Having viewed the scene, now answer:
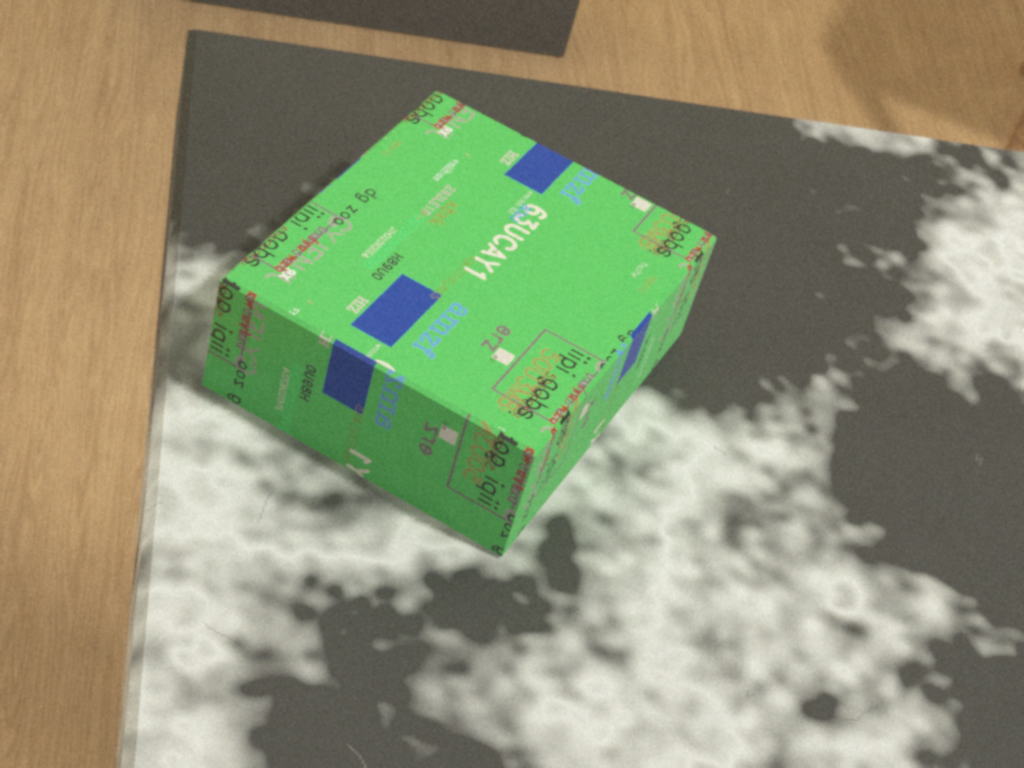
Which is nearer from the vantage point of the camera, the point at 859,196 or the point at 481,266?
the point at 481,266

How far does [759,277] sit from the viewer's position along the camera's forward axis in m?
0.474

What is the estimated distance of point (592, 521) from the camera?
409 millimetres

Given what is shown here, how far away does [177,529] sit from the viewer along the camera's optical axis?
384 mm

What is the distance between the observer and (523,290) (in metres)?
0.407

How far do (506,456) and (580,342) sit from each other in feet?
0.106

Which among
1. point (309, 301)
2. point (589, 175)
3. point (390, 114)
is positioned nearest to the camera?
point (309, 301)

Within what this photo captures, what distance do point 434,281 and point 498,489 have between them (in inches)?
1.76

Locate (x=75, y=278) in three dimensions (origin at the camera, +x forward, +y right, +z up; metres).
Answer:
(1.763, -0.368, 0.089)

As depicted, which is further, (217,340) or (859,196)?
(859,196)

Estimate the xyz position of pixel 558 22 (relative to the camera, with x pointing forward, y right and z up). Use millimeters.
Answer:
(2119, 47, 366)

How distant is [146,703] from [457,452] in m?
0.073

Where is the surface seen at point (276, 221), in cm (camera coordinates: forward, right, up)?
(45.1, -5.1, 3.5)

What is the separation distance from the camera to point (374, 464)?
1.308 feet

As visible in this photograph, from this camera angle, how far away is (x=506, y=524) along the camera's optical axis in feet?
1.279

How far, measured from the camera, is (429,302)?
39.9cm

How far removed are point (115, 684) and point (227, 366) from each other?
112.0 centimetres

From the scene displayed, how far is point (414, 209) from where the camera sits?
418 millimetres

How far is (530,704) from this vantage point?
373mm

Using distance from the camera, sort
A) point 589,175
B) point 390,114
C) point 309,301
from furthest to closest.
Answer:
point 390,114 → point 589,175 → point 309,301

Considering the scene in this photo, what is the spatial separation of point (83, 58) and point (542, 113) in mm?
1553

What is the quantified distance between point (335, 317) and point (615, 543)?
70 mm
